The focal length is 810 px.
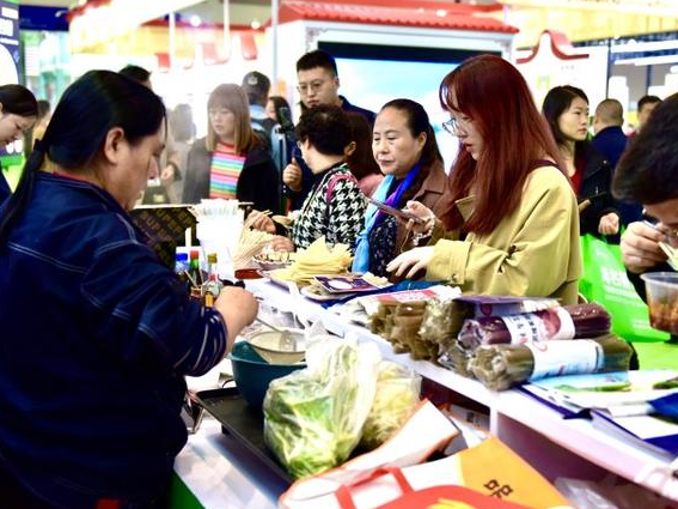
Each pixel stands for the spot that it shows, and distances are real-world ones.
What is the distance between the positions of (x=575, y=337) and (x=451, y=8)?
429 inches

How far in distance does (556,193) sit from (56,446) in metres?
1.37

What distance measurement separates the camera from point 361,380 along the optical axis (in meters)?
1.60

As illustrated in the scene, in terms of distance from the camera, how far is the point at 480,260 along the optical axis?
7.05 ft

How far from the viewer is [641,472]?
1.25 m

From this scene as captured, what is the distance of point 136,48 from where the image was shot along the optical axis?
15097mm

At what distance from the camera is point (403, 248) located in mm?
2740

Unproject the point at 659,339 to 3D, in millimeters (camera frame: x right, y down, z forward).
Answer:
(1806, 478, 4531)

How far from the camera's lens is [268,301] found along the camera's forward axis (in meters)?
2.62

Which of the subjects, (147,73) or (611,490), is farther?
(147,73)

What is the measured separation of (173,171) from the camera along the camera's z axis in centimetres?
685

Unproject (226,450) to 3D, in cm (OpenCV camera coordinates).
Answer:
(-26, 46, 189)

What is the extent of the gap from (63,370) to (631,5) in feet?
24.3

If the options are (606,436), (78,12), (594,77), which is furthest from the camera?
(78,12)

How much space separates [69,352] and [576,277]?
53.8 inches

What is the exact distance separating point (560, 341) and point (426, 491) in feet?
1.51

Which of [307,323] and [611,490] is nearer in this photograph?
[611,490]

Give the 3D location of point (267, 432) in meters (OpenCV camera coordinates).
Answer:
(-0.15, 0.36, 1.65)

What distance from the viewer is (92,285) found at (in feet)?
4.85

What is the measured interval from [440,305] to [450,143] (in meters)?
5.07

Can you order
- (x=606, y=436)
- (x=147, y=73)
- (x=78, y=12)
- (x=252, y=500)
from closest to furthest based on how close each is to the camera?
(x=606, y=436)
(x=252, y=500)
(x=147, y=73)
(x=78, y=12)

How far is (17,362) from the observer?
5.22 feet
